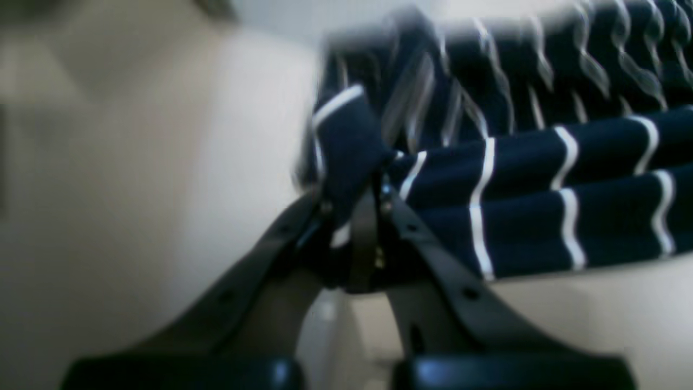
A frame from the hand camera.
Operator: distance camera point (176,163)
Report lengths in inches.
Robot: 10.8 in
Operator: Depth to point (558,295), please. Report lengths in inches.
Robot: 7.8 in
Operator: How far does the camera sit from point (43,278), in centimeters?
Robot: 30.0 cm
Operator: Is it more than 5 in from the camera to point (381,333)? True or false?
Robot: True
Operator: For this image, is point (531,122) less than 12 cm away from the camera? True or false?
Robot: False
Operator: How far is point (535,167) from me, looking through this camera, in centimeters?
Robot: 19.6 cm
